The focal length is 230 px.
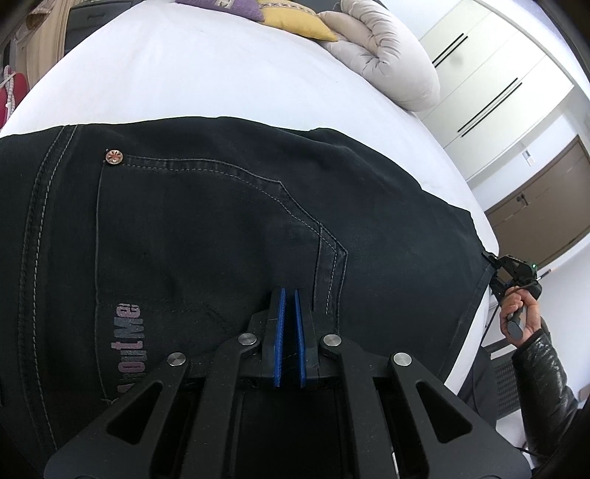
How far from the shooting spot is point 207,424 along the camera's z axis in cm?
4.2

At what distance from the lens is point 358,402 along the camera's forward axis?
0.163 ft

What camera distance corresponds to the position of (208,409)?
47 millimetres

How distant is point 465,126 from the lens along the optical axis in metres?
1.652

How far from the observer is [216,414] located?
46 mm

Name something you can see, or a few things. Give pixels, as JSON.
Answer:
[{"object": "back pocket", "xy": [207, 235]}, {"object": "white bed", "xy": [207, 85]}]

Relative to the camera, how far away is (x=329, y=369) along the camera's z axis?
0.071m

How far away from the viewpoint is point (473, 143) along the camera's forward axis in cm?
166.2

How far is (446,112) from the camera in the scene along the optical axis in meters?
1.721
